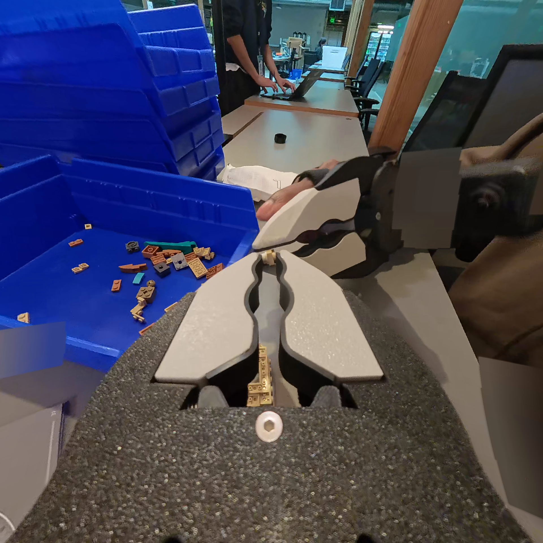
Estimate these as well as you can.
<question>How far are pixel 223,187 and pixel 311,352 from each other? Answer in inches.</question>
<answer>about 9.6 inches</answer>
<question>Please give distance of pixel 146,7 from pixel 343,99. Answer in inches.</question>
<answer>about 227.6 inches</answer>
<question>Is pixel 381,89 located more distant from the camera compared to pixel 223,187? (yes/no)</question>
<answer>yes</answer>
<question>what depth is pixel 343,99 at
Answer in inches.</question>
<answer>about 72.3 inches</answer>
<question>Compared with pixel 107,173, is pixel 311,352 farther from the camera? (yes/no)</question>
<answer>no</answer>
<question>I need to know which is nearer the camera, pixel 243,366 or pixel 146,7.</question>
<answer>pixel 243,366</answer>
